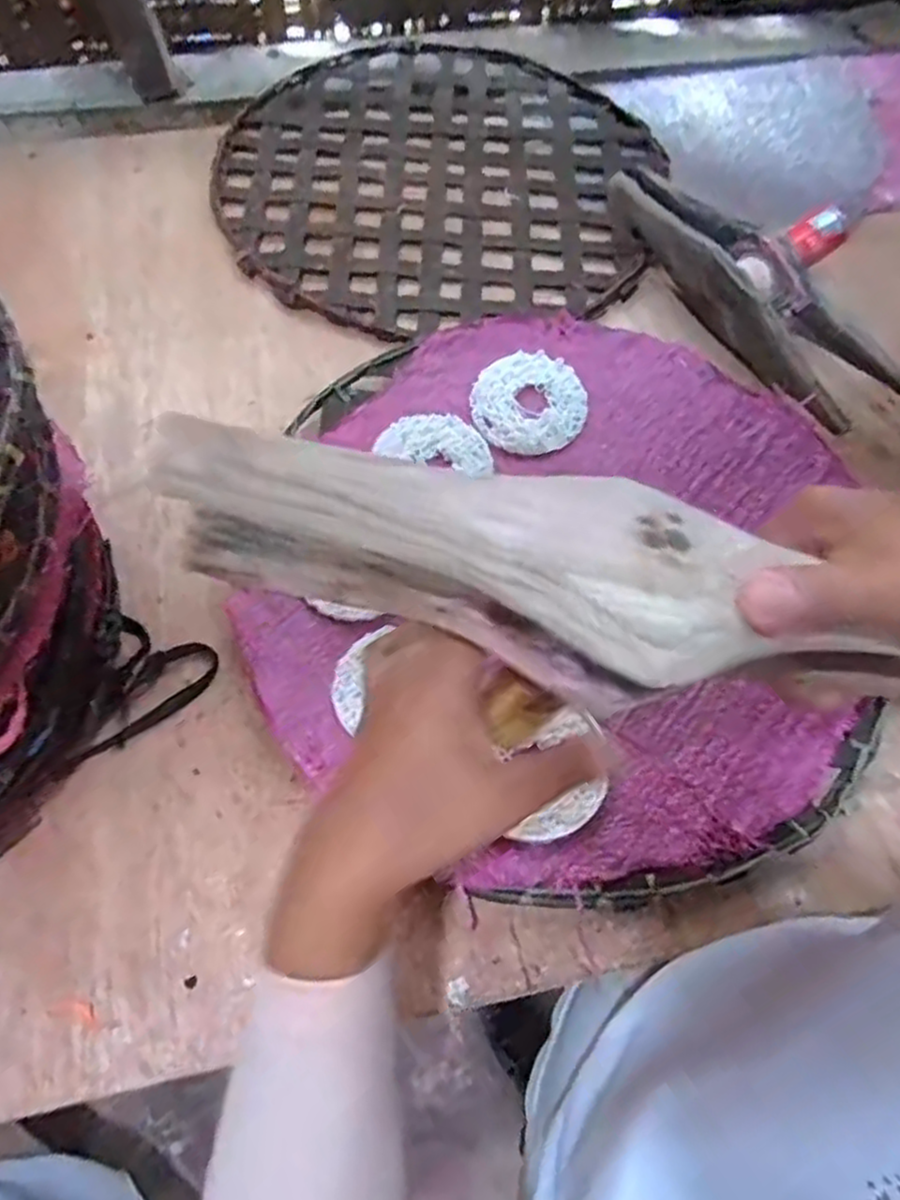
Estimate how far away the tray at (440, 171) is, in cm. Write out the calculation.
Opposite edges: (214, 217), (669, 159)
Physical span ≈ 40.3 cm
Apparent span = √((669 − 214)² + (217 − 159)²) = 459 px
Focal length ≈ 740 px
Depth = focal length × physical span / apparent span = 740 × 40.3 / 459 = 65.0 cm
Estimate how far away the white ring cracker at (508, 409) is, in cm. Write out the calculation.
Opposite edges: (468, 401), (588, 401)
Physical span ≈ 8.4 cm
Apparent span = 588 − 468 = 120 px
Depth = focal length × physical span / apparent span = 740 × 8.4 / 120 = 51.8 cm
